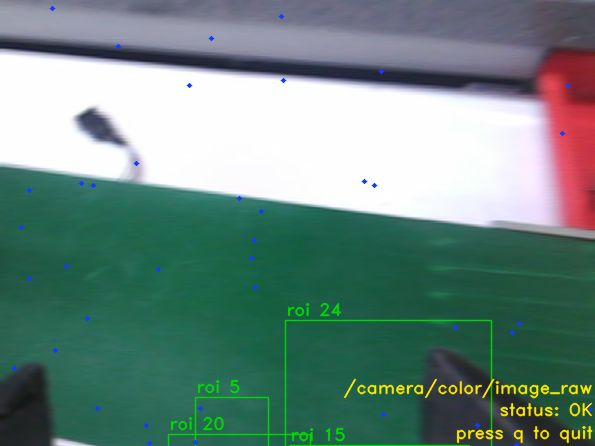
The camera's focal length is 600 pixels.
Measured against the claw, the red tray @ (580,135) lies right.
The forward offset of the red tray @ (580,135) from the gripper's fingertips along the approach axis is 31.4 cm.
